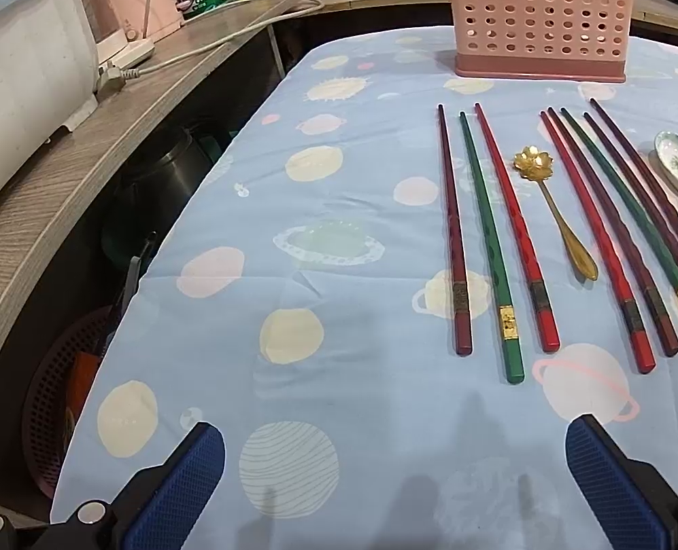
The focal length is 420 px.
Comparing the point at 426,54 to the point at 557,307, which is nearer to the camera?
the point at 557,307

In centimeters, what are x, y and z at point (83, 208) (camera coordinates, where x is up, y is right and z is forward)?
(5.1, -19.2, 26.8)

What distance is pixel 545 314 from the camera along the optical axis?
18.2 cm

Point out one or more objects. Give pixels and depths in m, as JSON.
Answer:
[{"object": "white power strip", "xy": [124, 55], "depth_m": 0.453}, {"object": "tablecloth", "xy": [363, 414], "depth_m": 0.178}, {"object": "gold spoon", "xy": [556, 213], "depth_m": 0.228}]

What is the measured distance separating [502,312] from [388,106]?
24.1 centimetres

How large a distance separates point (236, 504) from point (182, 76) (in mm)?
380

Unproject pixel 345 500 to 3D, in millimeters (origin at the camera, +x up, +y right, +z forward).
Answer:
(-93, 0, 155)

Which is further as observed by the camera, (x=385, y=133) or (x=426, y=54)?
(x=426, y=54)

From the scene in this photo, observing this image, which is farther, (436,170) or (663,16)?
(663,16)

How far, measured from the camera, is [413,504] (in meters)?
0.147

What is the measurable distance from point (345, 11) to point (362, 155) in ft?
1.533

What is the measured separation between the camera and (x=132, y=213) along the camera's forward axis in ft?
1.832

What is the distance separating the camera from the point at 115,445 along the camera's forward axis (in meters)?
0.194

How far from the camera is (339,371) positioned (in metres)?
0.195

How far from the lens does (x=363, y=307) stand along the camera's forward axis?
21.6cm

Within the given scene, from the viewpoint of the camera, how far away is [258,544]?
0.149 meters

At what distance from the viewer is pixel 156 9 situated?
54.2cm

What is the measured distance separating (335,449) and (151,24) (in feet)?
2.270
